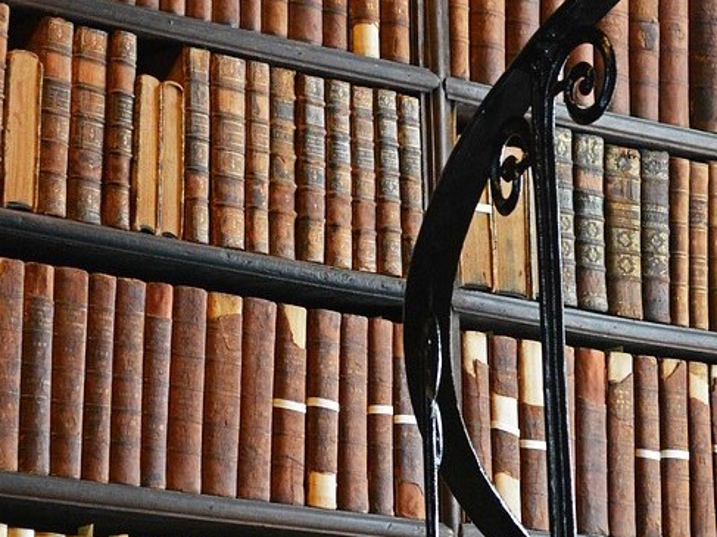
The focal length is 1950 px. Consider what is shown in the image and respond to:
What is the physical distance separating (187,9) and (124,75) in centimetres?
15

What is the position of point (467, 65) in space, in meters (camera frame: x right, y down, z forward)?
(0.16, -0.29, 2.80)

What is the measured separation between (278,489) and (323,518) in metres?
0.07

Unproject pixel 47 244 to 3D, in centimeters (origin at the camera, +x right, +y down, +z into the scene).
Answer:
(-39, -3, 246)

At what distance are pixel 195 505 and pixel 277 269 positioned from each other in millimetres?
342

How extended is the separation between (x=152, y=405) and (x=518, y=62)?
93 centimetres

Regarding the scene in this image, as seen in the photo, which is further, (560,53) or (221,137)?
(221,137)

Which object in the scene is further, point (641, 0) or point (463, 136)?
point (641, 0)

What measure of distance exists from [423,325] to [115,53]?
2.64ft

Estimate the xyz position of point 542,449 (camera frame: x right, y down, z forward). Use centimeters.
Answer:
(26, 25, 271)

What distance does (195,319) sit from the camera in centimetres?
250

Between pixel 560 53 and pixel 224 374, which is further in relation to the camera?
pixel 224 374

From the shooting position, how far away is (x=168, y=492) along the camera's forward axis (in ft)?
7.94

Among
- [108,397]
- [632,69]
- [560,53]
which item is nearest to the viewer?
[560,53]

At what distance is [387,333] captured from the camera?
2.64m

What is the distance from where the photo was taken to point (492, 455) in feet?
8.78

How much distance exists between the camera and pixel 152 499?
94.4 inches

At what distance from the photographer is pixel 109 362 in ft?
7.94

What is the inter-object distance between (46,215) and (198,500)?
0.40 metres

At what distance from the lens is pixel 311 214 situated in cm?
262

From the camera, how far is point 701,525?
2.81 metres

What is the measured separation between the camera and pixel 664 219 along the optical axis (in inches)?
114

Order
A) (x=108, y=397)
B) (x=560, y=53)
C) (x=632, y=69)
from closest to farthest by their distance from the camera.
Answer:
(x=560, y=53) < (x=108, y=397) < (x=632, y=69)
